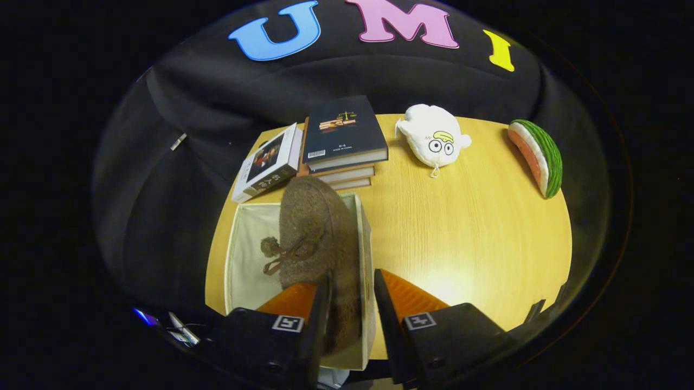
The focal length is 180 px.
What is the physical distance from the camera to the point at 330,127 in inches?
14.78

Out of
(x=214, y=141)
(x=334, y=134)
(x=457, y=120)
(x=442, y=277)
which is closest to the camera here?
(x=442, y=277)

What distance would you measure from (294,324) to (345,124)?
1.336 ft

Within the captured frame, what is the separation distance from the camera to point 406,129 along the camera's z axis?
364 millimetres

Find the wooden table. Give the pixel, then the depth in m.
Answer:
[466, 233], 0.316 m

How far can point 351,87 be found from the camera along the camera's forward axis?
0.514 metres

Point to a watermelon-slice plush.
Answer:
[537,155]

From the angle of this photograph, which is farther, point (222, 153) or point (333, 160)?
point (222, 153)

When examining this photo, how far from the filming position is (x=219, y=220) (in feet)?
1.663

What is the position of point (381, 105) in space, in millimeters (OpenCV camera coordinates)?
(116, -425, 585)

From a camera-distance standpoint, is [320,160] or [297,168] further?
[297,168]

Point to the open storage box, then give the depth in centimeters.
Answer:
[241, 255], 25.1 centimeters

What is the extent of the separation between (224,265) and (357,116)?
0.611 m

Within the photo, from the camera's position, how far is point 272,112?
0.597 m

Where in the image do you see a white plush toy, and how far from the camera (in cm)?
(434, 138), 34.2 cm

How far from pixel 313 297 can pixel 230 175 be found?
99.2cm

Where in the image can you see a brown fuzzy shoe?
[314,227]

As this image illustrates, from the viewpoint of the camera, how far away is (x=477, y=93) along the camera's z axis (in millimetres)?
446

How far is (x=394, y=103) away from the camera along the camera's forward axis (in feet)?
1.866

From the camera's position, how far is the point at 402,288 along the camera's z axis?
10.5 cm

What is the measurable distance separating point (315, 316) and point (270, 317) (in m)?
0.024

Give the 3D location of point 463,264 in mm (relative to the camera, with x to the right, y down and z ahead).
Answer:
(224, 144, 287)
